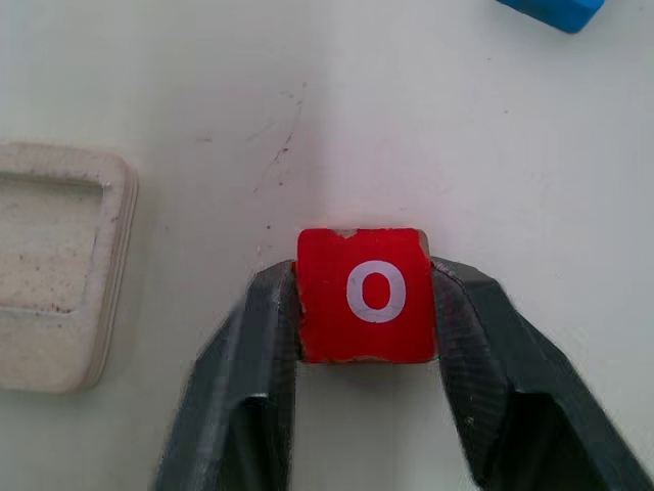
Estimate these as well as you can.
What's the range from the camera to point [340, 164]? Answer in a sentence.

Along the camera's viewing axis, point [340, 164] is 0.107 meters out.

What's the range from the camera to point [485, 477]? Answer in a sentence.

Along the camera's viewing axis, point [485, 477] is 0.067 meters out.

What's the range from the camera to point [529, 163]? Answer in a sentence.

Along the camera's viewing axis, point [529, 163] is 0.106 meters out.

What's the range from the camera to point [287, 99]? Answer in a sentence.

Along the camera's viewing axis, point [287, 99] is 0.109 meters out.

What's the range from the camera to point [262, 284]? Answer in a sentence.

Along the camera's viewing axis, point [262, 284] is 0.082 meters out.

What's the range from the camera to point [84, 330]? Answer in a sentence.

Along the camera's viewing axis, point [84, 330] is 0.095 meters out.

